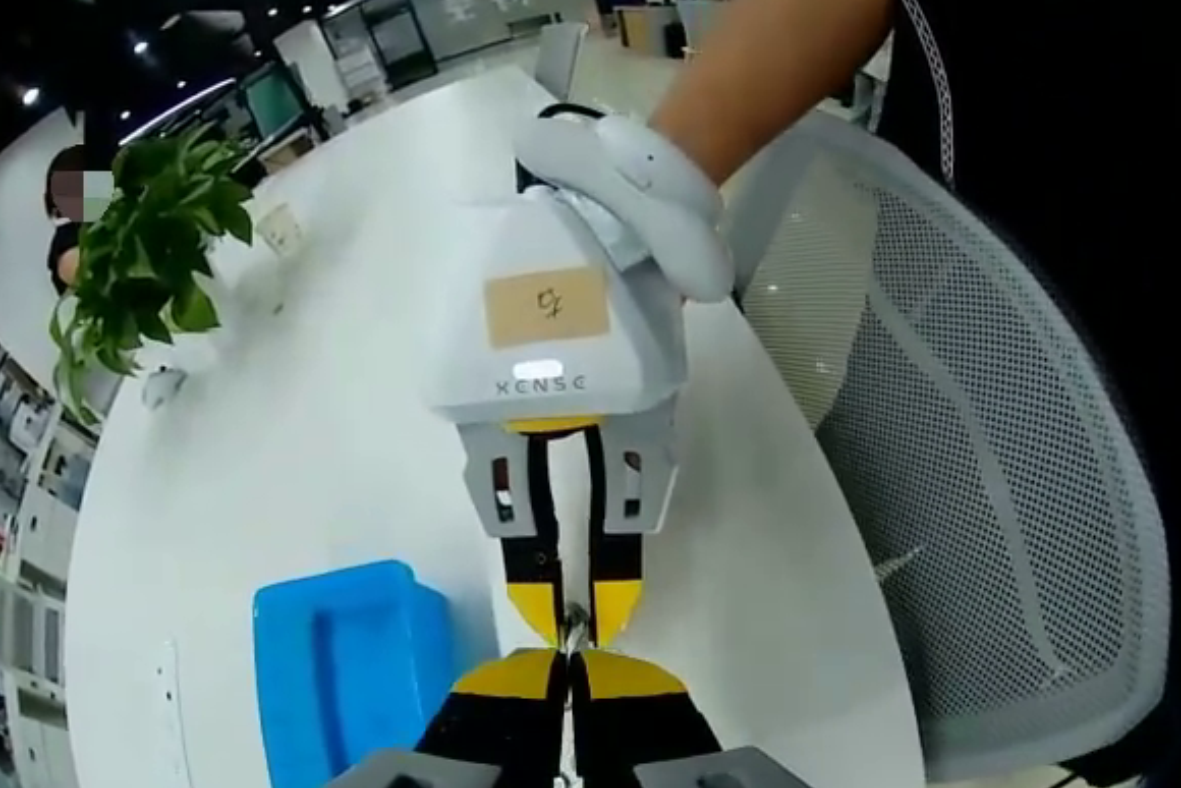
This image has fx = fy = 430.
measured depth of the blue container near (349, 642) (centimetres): 23.4
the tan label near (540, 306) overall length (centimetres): 2.4
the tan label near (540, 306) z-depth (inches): 3.3
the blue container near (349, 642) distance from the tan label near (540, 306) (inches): 9.9
